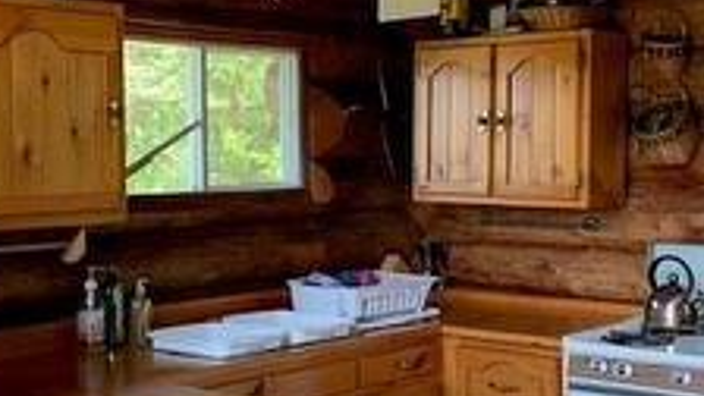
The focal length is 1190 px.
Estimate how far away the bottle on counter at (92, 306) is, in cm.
357.6
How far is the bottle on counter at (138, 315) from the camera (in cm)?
365.2
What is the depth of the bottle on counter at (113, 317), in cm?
359.4
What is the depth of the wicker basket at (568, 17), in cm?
410.5
